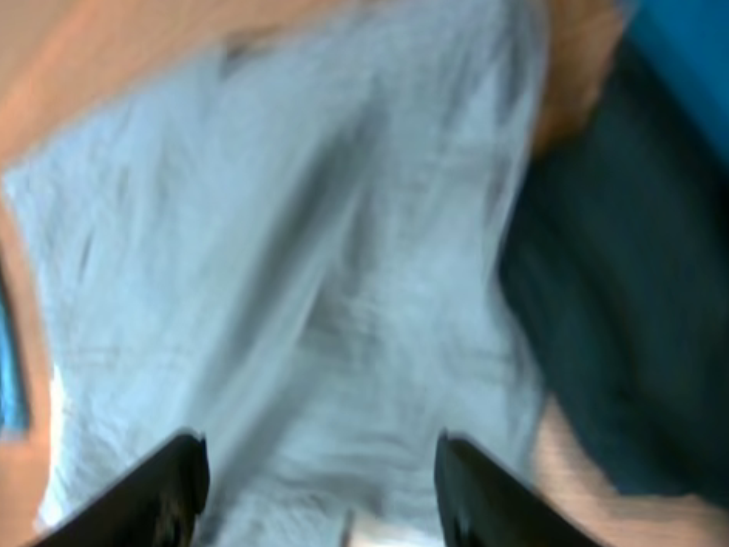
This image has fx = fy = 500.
How much more distant from the viewpoint is the spot at pixel x=147, y=336 than the spot at pixel x=505, y=42?
=> roughly 179 mm
Give me the depth of the spot at pixel x=646, y=217.
=> roughly 191 mm
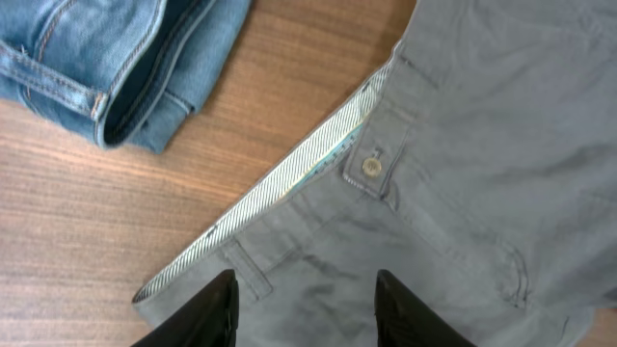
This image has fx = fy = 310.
How much more distant from the viewpoint is the spot at pixel x=464, y=158 than the spot at pixel x=196, y=182?
=> roughly 62 mm
Give me the depth of the spot at pixel x=189, y=115.
=> roughly 210 mm
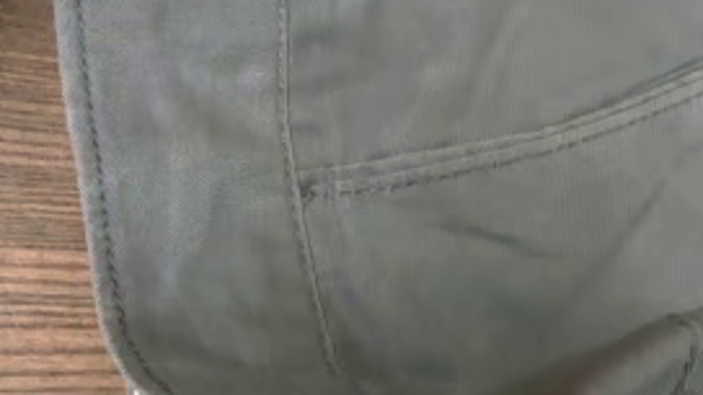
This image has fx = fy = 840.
Give me the depth of the spot at pixel x=399, y=151.
=> roughly 176 mm
